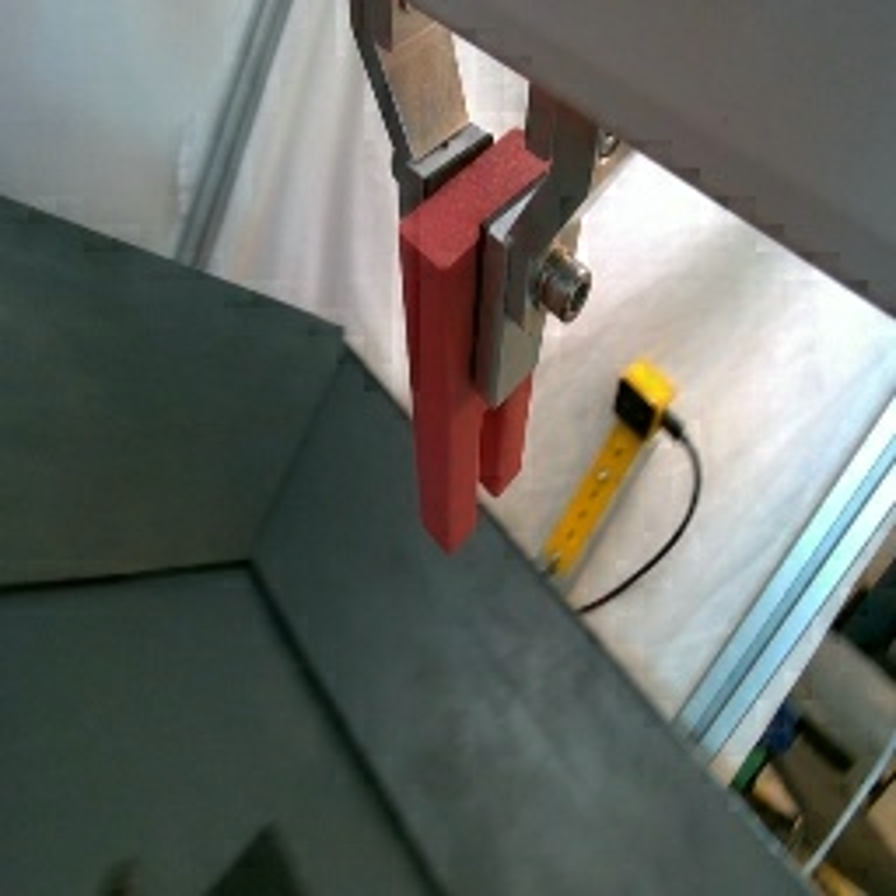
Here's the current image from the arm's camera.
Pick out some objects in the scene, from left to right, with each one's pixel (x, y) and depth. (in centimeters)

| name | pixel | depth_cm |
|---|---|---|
| gray bin | [236, 652] | 46.0 |
| yellow power strip | [645, 393] | 49.2 |

